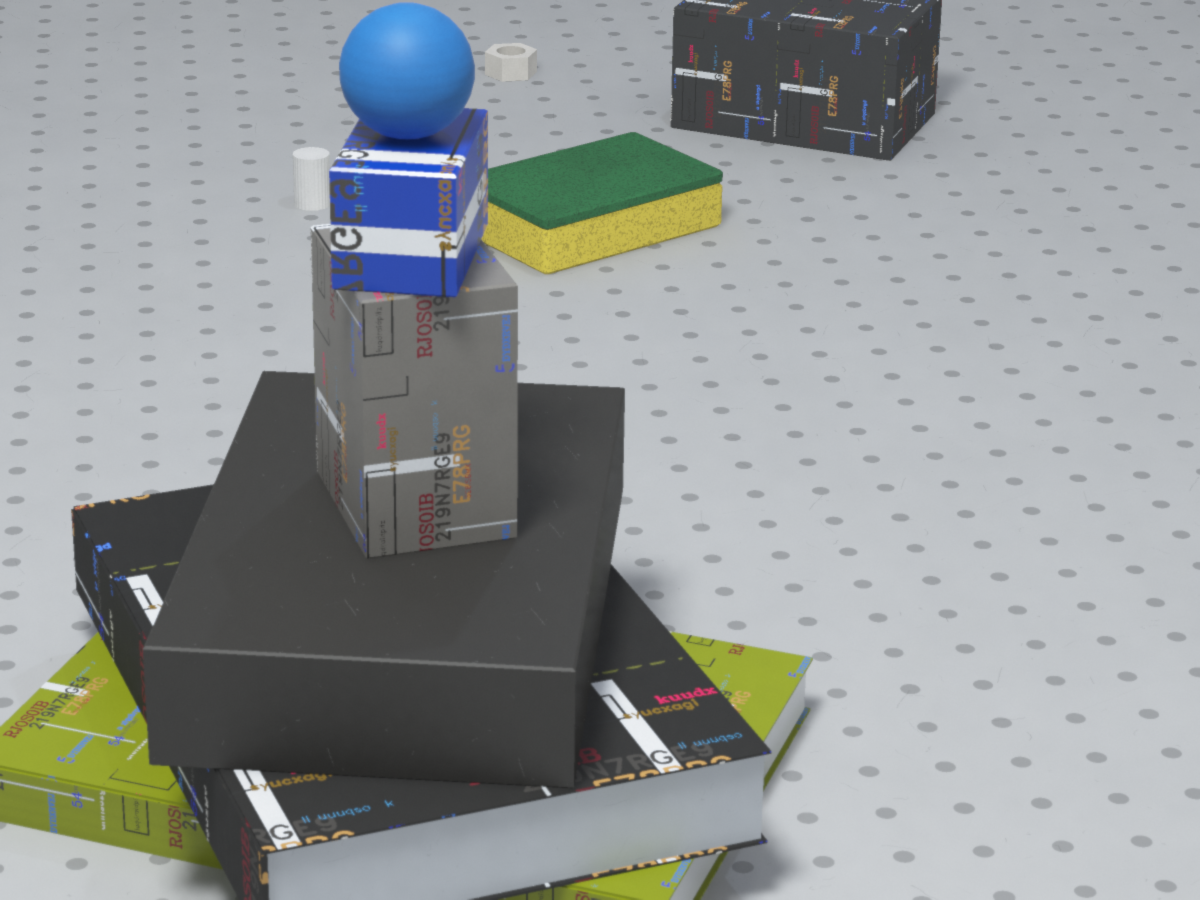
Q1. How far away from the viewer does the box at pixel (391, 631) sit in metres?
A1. about 0.99 m

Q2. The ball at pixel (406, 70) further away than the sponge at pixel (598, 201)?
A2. no

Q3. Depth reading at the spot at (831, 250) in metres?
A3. about 1.54 m

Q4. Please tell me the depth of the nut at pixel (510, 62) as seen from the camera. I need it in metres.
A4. about 1.76 m

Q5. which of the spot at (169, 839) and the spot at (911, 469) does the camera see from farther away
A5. the spot at (911, 469)

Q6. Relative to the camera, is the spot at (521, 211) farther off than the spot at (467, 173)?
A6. yes

